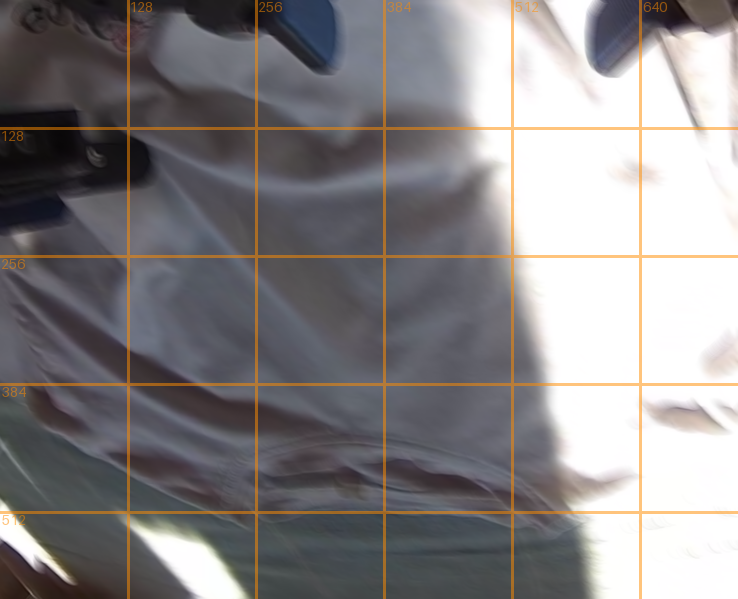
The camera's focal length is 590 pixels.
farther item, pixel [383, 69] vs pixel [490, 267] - Pixel [490, 267].
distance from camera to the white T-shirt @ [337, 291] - 256 millimetres.
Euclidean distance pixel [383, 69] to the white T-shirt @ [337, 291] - 98 millimetres.
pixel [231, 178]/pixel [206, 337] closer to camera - Pixel [231, 178].
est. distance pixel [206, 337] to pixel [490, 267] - 147 millimetres.
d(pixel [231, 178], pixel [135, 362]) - 138 millimetres.
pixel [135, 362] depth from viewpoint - 313 millimetres.
